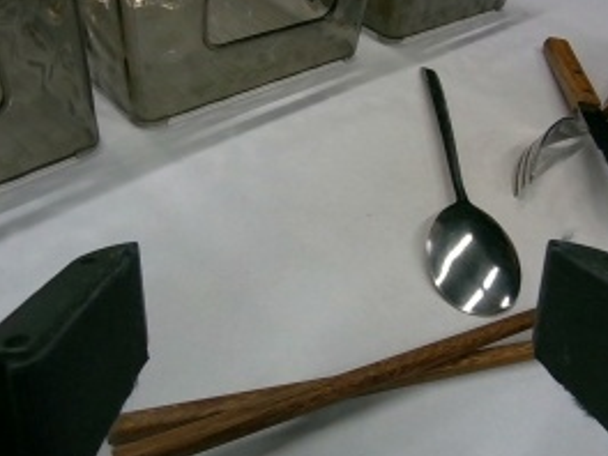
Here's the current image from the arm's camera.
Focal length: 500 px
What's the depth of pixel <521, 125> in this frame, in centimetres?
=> 28.1 cm.
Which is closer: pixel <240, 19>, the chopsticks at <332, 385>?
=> The chopsticks at <332, 385>.
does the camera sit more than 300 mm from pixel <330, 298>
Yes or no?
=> No.
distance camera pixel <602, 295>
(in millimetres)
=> 76 mm.
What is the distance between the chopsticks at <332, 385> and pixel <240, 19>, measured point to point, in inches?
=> 6.5 in.
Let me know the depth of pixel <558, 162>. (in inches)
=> 10.2 in.
